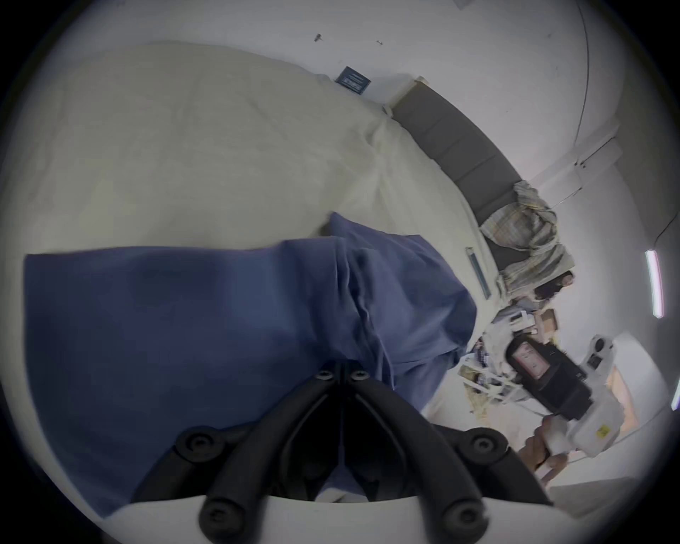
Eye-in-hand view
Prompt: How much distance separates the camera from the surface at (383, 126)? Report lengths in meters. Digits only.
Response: 0.517

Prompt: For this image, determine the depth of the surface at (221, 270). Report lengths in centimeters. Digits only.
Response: 10.8

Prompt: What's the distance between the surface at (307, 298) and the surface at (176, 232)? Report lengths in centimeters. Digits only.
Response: 10.1

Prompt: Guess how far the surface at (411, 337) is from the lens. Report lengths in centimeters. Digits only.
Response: 15.2

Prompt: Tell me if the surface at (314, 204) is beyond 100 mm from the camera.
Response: Yes

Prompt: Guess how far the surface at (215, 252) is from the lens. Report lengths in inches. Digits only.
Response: 4.4

